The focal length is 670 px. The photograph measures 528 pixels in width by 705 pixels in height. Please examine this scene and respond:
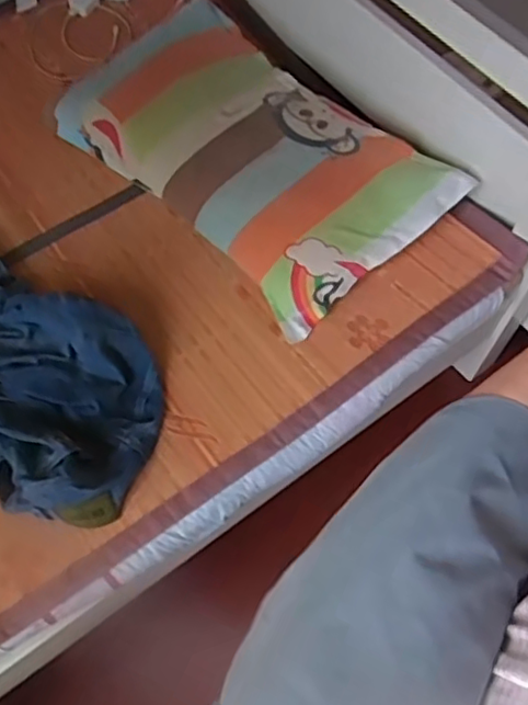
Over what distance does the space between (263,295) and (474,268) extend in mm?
356

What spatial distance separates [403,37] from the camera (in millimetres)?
1135

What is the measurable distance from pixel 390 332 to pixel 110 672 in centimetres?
96.8

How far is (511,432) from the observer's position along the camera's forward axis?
348mm

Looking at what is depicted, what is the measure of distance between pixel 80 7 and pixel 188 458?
1.063 m

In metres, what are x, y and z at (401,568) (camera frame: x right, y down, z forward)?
(0.068, 0.107, 0.327)

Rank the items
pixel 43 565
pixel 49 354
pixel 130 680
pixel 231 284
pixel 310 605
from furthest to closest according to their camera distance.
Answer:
pixel 130 680 → pixel 231 284 → pixel 49 354 → pixel 43 565 → pixel 310 605

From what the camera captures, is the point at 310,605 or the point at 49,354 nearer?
the point at 310,605

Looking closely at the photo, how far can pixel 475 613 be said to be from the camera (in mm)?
318

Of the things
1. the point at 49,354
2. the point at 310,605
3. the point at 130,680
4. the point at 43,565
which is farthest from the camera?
the point at 130,680

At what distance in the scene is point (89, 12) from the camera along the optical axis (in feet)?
4.916

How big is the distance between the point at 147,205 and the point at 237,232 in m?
0.208

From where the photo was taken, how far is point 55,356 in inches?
42.31

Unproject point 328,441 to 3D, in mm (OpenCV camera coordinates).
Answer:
(101, 140, 1047)

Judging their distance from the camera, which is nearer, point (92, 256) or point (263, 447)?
point (263, 447)

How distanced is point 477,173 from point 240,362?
504 mm

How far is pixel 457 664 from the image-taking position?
0.308m

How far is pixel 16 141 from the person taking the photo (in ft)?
4.387

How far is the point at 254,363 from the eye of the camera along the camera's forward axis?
1125 millimetres

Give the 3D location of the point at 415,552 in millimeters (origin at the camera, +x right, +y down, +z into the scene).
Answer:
(75, 99, 328)

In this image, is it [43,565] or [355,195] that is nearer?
[43,565]

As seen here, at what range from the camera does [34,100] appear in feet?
4.534

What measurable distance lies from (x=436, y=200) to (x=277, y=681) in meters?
0.949
